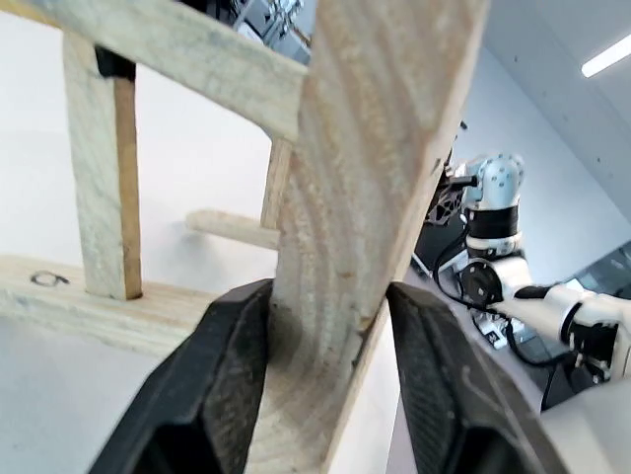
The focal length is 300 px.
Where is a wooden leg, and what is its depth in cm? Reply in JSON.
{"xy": [102, 114], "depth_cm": 8.3}
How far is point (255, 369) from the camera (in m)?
0.075
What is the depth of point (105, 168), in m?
0.090
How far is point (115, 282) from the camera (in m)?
0.104
